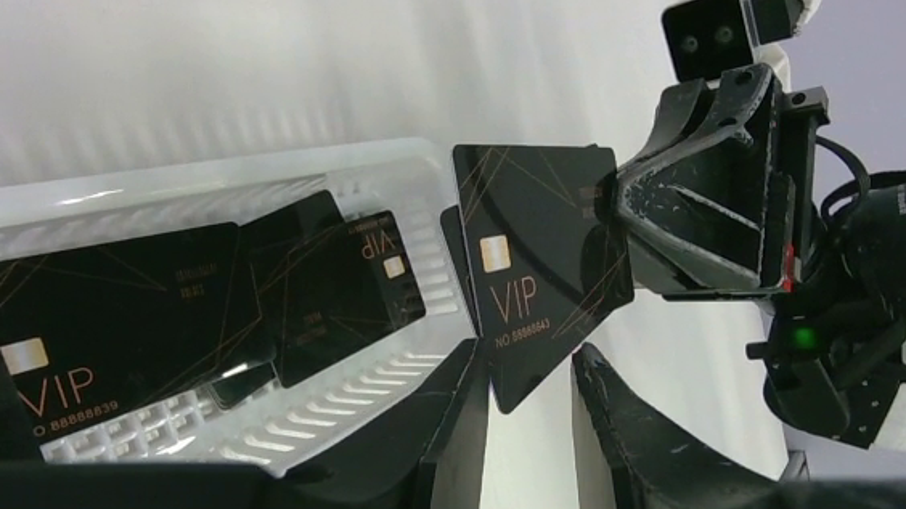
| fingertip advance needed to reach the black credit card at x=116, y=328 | 3.1 cm |
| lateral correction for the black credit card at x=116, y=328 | left |
